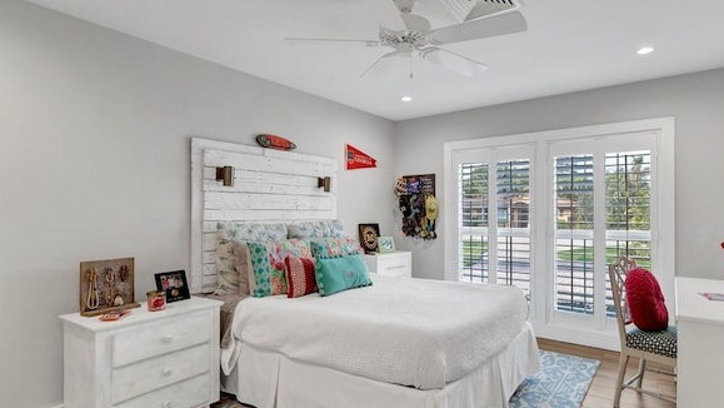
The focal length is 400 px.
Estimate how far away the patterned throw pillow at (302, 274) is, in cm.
301.4
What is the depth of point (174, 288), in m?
2.861
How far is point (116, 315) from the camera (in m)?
2.416
